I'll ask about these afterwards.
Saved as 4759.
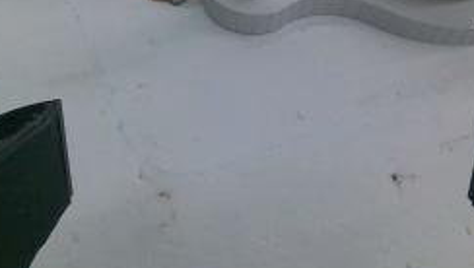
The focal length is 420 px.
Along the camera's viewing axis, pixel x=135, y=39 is 24.9 centimetres out.
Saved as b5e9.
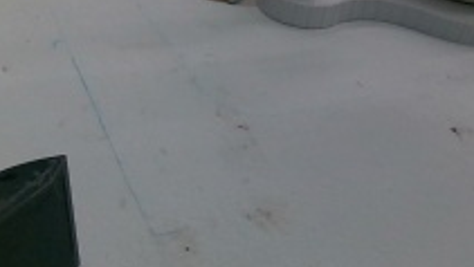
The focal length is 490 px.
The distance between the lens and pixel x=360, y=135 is 24.1 centimetres.
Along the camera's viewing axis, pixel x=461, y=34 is 33.6 centimetres out.
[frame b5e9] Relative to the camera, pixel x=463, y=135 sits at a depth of 25.2 centimetres.
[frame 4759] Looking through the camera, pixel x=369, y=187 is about 21.2 centimetres away.
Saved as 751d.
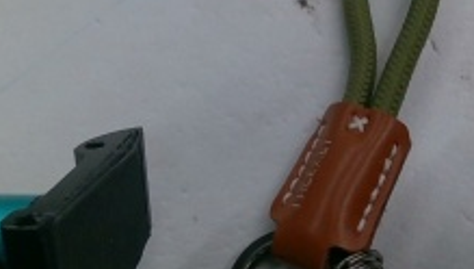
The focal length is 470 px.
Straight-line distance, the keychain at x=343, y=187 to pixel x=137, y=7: 8.1 centimetres.
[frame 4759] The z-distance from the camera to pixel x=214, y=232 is 18.9 centimetres.
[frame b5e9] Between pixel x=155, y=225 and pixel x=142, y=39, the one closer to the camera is pixel x=155, y=225.
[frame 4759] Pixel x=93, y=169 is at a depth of 19.8 centimetres.
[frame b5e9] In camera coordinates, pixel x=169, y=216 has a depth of 18.6 centimetres.
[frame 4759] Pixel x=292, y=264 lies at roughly 18.5 centimetres from the camera.
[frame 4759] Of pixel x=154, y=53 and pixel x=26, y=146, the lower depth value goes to pixel x=26, y=146.
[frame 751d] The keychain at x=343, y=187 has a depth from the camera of 10.1 centimetres.
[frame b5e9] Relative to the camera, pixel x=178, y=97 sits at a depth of 24.6 centimetres.
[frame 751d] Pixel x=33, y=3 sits 14.3 centimetres from the camera.
